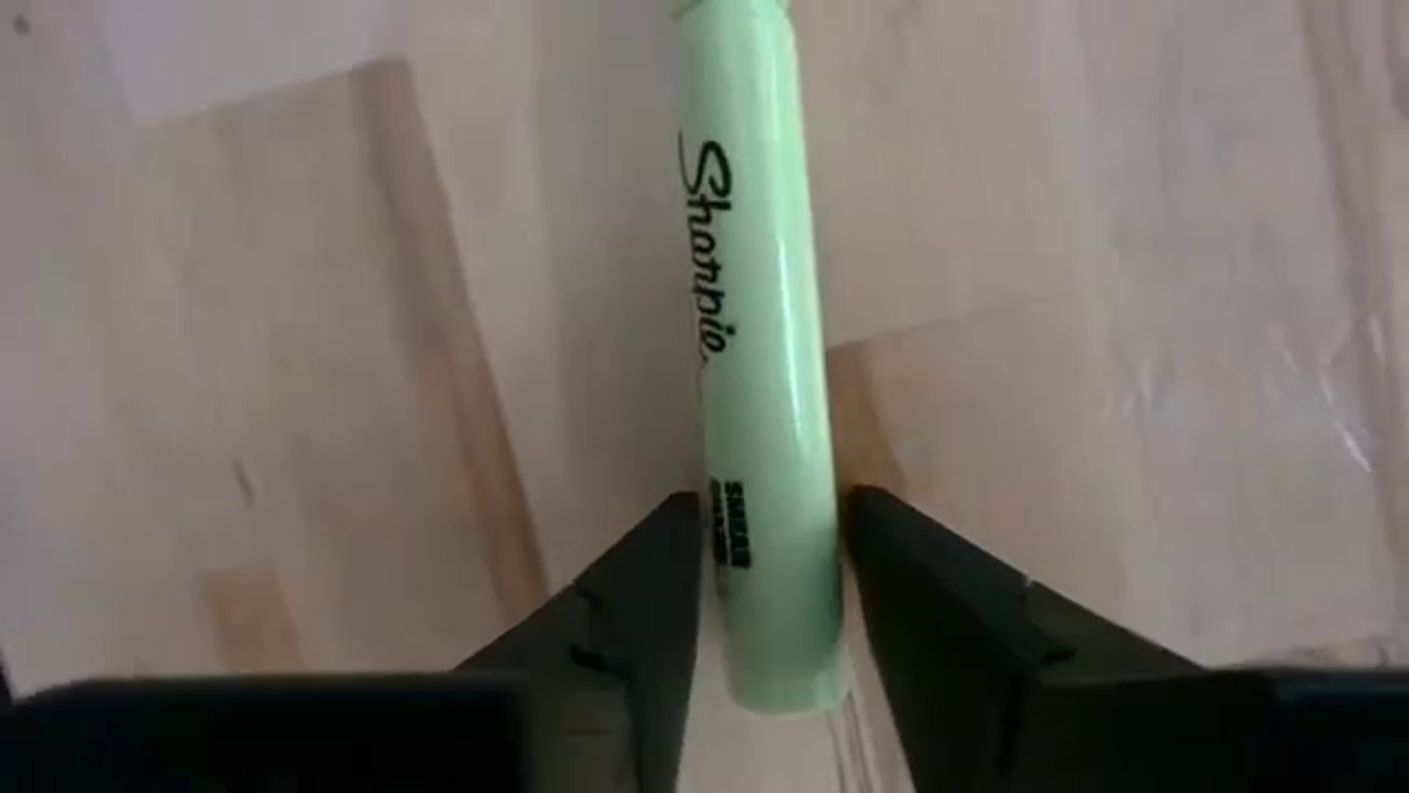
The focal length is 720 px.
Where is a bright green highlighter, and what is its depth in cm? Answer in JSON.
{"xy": [740, 113], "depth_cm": 7.4}
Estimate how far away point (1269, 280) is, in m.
0.09
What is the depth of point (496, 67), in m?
0.08
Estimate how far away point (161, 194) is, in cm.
7.9
